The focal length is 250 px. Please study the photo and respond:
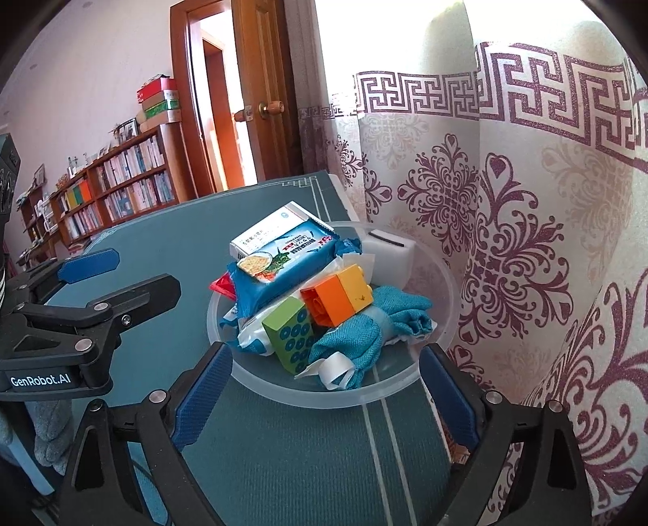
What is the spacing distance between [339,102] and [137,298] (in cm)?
44.8

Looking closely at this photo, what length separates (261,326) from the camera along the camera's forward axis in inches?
6.93

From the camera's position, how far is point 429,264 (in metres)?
0.233

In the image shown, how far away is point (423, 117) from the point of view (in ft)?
0.731

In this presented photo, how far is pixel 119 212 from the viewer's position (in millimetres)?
1368

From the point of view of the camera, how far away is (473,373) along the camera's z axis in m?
0.197

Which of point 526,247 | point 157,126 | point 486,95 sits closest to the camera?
point 486,95

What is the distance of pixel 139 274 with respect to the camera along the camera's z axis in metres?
0.341

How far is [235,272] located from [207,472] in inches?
6.44

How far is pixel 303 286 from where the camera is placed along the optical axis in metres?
0.192

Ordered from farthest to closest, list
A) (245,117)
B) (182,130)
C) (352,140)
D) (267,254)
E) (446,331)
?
(182,130)
(245,117)
(352,140)
(267,254)
(446,331)

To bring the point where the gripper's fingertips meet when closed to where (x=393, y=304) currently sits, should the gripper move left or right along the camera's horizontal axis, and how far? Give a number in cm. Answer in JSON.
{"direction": "right", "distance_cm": 4.9}

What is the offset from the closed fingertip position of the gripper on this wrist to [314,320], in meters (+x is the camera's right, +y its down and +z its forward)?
(-0.009, -0.001, 0.061)

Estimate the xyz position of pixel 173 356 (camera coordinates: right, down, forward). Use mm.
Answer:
(-153, 84, 208)

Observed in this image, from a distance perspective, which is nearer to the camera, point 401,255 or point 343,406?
point 343,406

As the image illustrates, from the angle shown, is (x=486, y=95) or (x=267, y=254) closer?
(x=486, y=95)

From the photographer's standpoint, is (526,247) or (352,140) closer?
(526,247)

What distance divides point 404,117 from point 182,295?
1.119 feet

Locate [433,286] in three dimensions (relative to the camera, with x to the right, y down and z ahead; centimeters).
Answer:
(10.3, 1.2, 22.0)

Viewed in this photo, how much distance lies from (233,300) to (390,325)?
137mm

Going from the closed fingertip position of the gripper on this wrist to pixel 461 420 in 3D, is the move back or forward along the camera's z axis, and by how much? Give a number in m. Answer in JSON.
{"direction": "back", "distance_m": 0.067}

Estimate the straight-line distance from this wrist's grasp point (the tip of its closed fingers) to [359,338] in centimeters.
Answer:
3.6

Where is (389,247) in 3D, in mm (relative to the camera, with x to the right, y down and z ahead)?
(60, -25, 225)

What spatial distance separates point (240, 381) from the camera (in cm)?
14.6

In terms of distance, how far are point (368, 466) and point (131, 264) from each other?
493 mm

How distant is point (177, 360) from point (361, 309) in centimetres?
18.3

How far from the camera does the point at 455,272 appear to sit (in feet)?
0.928
